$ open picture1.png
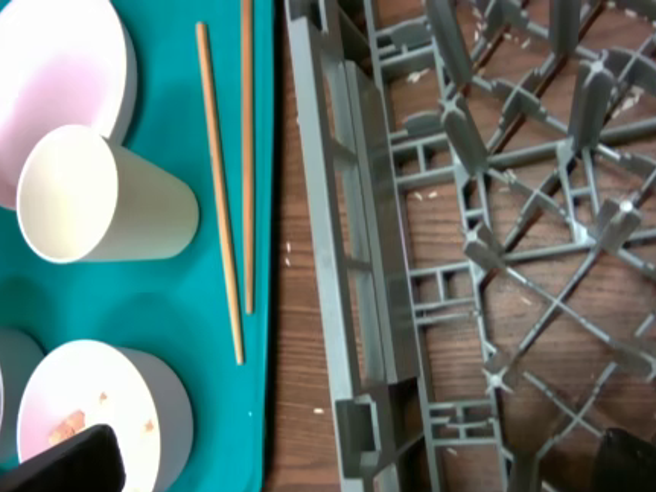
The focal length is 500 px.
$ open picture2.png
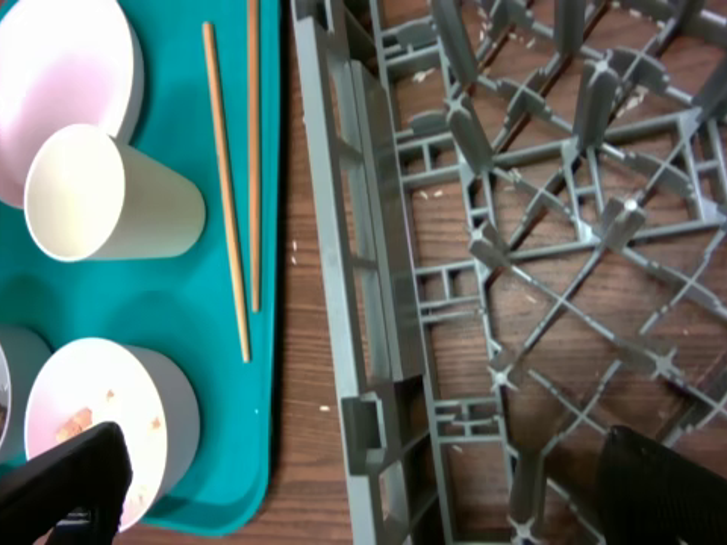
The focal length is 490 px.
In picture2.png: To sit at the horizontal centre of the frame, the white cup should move right.
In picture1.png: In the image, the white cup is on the left.
